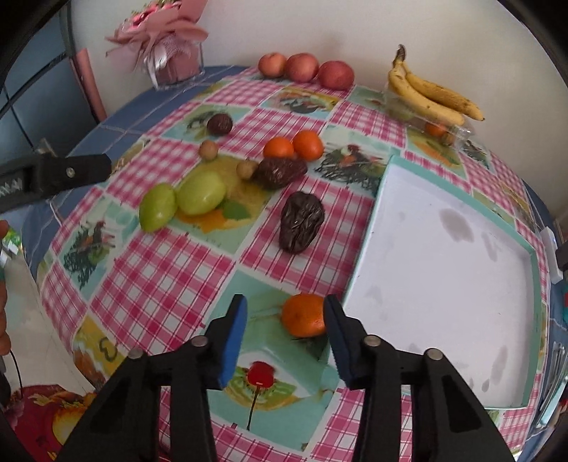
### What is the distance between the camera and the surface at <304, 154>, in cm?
Approximately 22.9 centimetres.

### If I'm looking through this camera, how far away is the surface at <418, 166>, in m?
Estimated at 0.209 metres.

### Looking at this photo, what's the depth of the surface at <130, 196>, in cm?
It's roughly 22.6 centimetres from the lens.

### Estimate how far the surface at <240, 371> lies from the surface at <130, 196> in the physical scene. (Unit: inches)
Roughly 9.5 inches.

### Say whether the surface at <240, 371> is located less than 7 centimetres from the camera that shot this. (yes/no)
No

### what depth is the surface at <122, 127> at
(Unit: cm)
About 32.9 centimetres.

